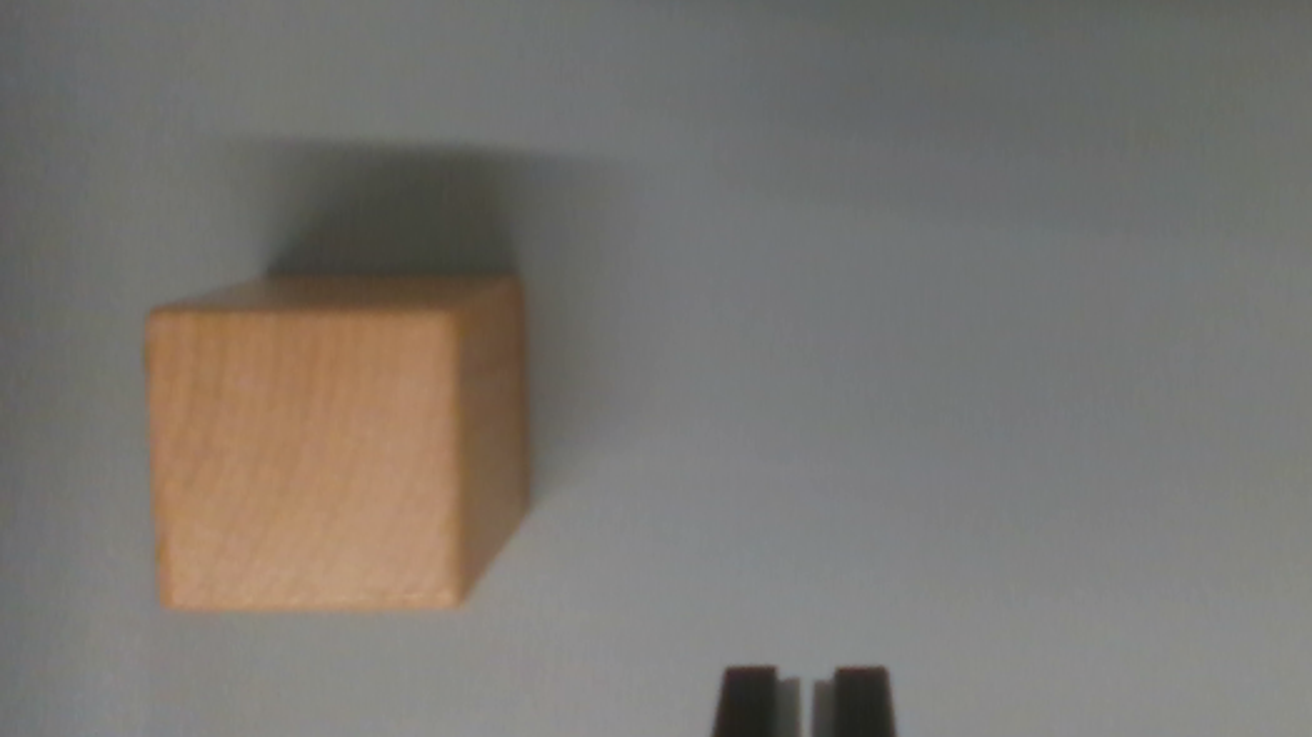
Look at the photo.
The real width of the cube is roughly 0.058 meters.
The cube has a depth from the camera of 0.224 meters.
